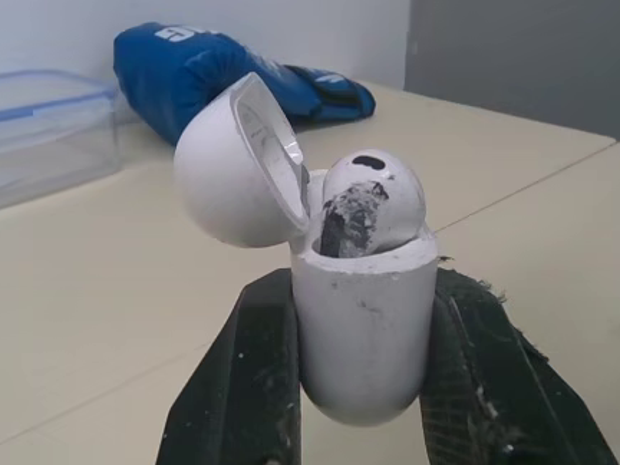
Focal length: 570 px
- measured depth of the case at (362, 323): 0.072 metres
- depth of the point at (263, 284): 0.081 metres
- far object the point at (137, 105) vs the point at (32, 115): the point at (137, 105)
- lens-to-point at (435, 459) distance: 0.075 metres
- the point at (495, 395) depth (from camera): 0.063 metres
